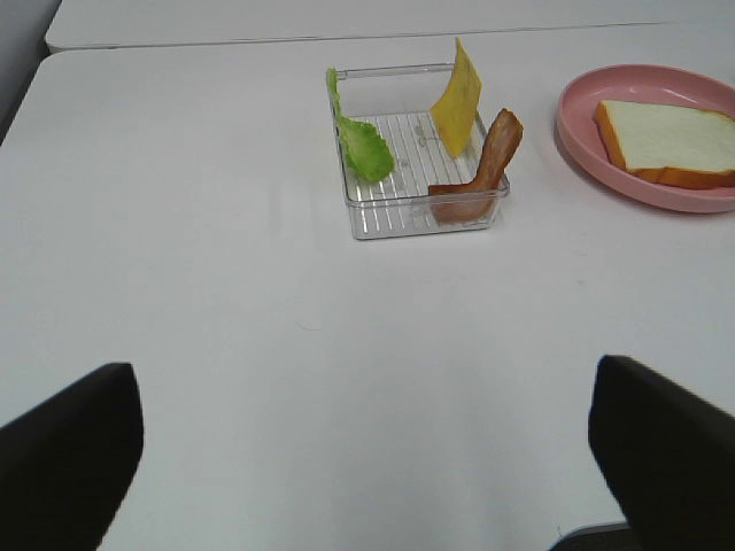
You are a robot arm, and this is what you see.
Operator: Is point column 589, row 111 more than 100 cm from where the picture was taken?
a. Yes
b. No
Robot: b. No
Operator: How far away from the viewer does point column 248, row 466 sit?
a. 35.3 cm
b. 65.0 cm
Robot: a. 35.3 cm
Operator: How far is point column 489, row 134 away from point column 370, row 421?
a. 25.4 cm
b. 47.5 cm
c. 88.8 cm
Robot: a. 25.4 cm
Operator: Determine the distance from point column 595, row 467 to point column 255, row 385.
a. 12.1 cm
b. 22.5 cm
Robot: b. 22.5 cm
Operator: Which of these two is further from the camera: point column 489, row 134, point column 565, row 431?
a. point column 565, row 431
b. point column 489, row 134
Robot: b. point column 489, row 134
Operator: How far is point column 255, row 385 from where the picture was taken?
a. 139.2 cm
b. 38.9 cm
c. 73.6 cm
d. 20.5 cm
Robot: b. 38.9 cm
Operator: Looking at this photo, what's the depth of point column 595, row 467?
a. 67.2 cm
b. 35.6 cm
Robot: b. 35.6 cm
